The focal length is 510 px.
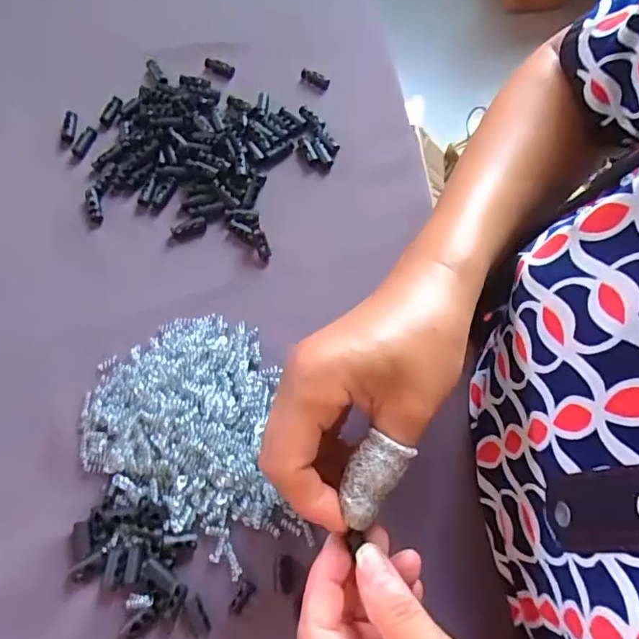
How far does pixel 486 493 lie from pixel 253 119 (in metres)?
0.315

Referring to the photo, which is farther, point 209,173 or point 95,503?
point 209,173

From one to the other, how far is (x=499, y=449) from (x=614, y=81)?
20.4cm

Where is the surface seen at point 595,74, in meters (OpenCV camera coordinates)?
(0.148, -0.132, 0.272)

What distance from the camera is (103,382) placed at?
1.030ft

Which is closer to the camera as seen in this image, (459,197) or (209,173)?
(459,197)

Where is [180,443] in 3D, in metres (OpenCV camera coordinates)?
(-0.078, 0.070, 0.290)

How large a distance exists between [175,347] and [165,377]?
2.2cm

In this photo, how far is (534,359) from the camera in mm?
236

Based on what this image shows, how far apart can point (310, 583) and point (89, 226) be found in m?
0.278

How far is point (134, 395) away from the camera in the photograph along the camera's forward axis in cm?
30.1

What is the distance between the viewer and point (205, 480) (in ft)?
0.949

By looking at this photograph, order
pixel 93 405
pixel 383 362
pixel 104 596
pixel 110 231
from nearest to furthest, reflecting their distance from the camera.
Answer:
pixel 383 362, pixel 104 596, pixel 93 405, pixel 110 231

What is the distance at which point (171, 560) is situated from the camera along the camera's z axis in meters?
0.278

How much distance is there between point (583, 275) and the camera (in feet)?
0.704

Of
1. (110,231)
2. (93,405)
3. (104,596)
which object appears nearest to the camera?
(104,596)

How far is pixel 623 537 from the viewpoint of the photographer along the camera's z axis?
0.186 m

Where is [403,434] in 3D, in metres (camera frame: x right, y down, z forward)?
(0.036, 0.050, 0.222)

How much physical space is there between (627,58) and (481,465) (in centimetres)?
22.7

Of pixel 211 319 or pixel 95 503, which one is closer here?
pixel 95 503

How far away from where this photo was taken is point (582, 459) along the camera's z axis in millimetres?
207

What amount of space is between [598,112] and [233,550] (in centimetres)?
31.7

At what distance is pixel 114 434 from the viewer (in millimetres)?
297
